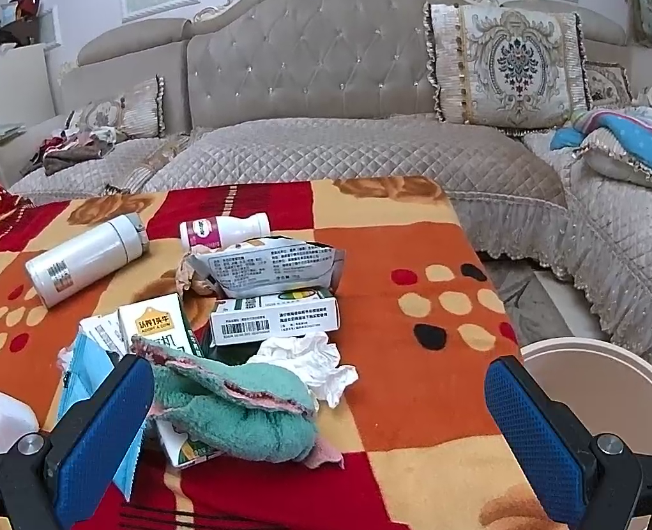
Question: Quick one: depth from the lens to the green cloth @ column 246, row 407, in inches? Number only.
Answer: 8.1

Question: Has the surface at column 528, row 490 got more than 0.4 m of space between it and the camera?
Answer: No.

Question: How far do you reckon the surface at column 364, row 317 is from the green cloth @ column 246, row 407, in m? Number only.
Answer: 0.178

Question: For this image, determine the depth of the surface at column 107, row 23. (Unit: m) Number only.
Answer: 1.639

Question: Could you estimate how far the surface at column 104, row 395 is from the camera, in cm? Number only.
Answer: 8.3

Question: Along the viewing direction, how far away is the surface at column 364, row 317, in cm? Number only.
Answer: 36.2

